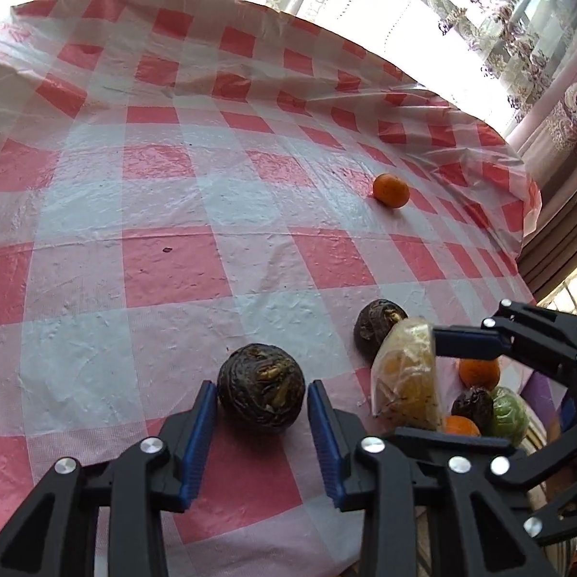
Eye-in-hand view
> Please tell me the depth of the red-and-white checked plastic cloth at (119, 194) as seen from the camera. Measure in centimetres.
The camera is 17.4 centimetres from the red-and-white checked plastic cloth at (119, 194).
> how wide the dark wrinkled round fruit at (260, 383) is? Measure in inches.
My estimate is 1.4 inches.
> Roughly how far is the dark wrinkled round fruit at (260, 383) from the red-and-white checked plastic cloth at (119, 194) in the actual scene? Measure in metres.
Best guess: 0.159 metres.
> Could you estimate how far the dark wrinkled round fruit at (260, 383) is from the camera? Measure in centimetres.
It's 11.5 centimetres away.
